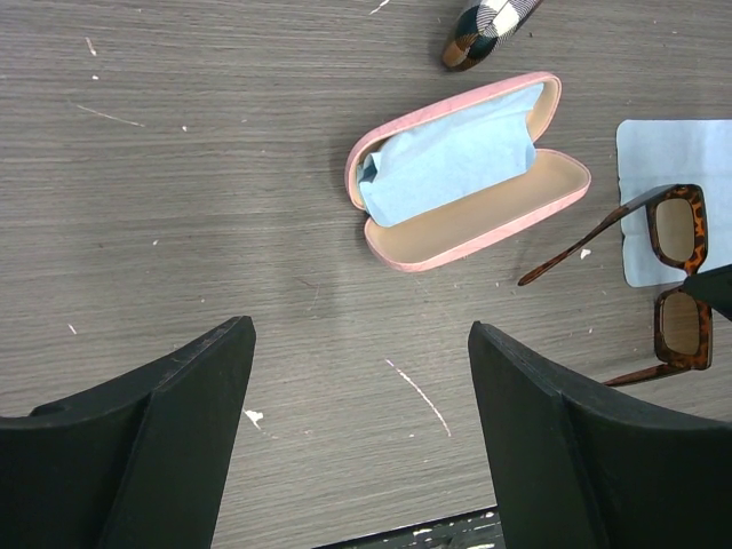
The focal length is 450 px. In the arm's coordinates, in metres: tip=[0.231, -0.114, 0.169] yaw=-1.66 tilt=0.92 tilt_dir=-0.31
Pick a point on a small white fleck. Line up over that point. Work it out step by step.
Small white fleck: at (255, 416)
Going straight down, the gripper lands at: (298, 302)
Gap right in the picture ≈ -0.027 m
Gap up in the picture ≈ -0.076 m
Picture right, in the arm's axes = (cos(yaw), sin(yaw)) = (cos(-1.66), sin(-1.66)) = (-0.089, -0.996)
Picture up, in the arm's axes = (-sin(yaw), cos(yaw)) = (0.996, -0.089)
Move = gap right × picture right + gap up × picture up = -0.027 × (-0.089, -0.996) + (-0.076) × (0.996, -0.089) = (-0.073, 0.034) m
Target = tip + move = (0.231, -0.114) + (-0.073, 0.034) = (0.158, -0.080) m
Distance to move = √((-0.073)² + 0.034²) = 0.081 m
Lined up already (within 0.02 m)? 0.081 ≥ 0.02, so no
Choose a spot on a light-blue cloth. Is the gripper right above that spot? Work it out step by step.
Light-blue cloth: at (453, 157)
Going straight down, the gripper lands at: (298, 302)
Gap right in the picture ≈ 0.102 m
Gap up in the picture ≈ 0.101 m
Picture right, in the arm's axes = (cos(yaw), sin(yaw)) = (cos(-1.66), sin(-1.66)) = (-0.089, -0.996)
Picture up, in the arm's axes = (-sin(yaw), cos(yaw)) = (0.996, -0.089)
Move = gap right × picture right + gap up × picture up = 0.102 × (-0.089, -0.996) + 0.101 × (0.996, -0.089) = (0.092, -0.111) m
Target = tip + move = (0.231, -0.114) + (0.092, -0.111) = (0.323, -0.225) m
Distance to move = √(0.092² + (-0.111)²) = 0.144 m
Lined up (within 0.02 m)? 0.144 ≥ 0.02, so no
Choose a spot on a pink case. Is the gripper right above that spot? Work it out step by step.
Pink case: at (455, 229)
Going straight down, the gripper lands at: (298, 302)
Gap right in the picture ≈ 0.094 m
Gap up in the picture ≈ 0.049 m
Picture right, in the arm's axes = (cos(yaw), sin(yaw)) = (cos(-1.66), sin(-1.66)) = (-0.089, -0.996)
Picture up, in the arm's axes = (-sin(yaw), cos(yaw)) = (0.996, -0.089)
Move = gap right × picture right + gap up × picture up = 0.094 × (-0.089, -0.996) + 0.049 × (0.996, -0.089) = (0.040, -0.098) m
Target = tip + move = (0.231, -0.114) + (0.040, -0.098) = (0.271, -0.212) m
Distance to move = √(0.040² + (-0.098)²) = 0.106 m
Lined up (within 0.02 m)? 0.106 ≥ 0.02, so no
